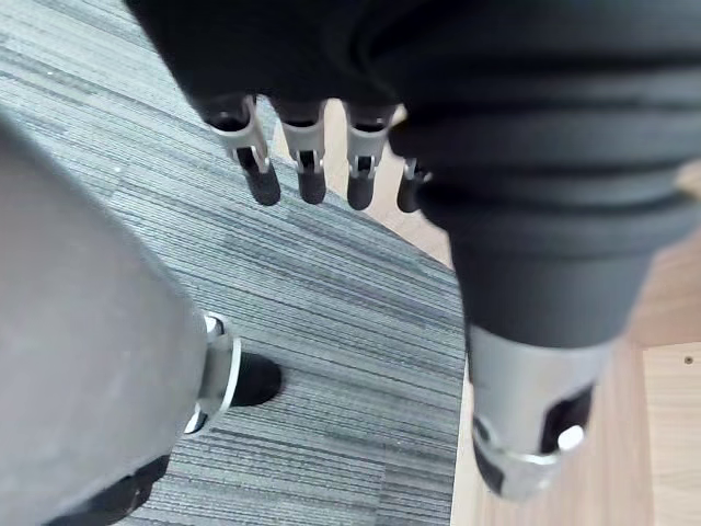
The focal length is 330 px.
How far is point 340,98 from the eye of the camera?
6.8 cm

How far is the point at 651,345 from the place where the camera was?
59.3 cm

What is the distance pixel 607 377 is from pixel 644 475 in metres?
0.16

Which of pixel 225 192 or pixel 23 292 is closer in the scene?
pixel 23 292

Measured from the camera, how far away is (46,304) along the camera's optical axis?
7.2 cm

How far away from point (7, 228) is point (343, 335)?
0.46m

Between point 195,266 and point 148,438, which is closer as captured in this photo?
point 148,438

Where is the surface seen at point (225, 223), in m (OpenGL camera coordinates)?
(-0.200, 0.073, -0.492)

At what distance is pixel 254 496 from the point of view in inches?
15.98

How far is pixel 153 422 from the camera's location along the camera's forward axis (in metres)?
0.12

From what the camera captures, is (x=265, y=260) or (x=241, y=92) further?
(x=265, y=260)

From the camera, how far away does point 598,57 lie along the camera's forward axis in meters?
0.03

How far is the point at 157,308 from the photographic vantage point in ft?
0.37

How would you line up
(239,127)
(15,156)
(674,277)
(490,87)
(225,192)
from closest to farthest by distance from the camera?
(490,87) → (15,156) → (239,127) → (674,277) → (225,192)

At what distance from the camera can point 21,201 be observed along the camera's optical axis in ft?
0.22

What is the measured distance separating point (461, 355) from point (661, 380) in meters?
0.35

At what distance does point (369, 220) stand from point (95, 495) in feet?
1.68

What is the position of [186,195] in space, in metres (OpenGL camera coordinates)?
(-0.253, 0.112, -0.485)

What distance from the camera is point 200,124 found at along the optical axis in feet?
1.73

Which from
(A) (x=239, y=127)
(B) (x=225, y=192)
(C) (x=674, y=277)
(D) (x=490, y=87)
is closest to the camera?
(D) (x=490, y=87)

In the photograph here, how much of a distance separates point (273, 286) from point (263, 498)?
0.889 ft

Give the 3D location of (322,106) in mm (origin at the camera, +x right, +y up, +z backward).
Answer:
(-12, 56, -111)

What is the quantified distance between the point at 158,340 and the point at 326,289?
40.3cm
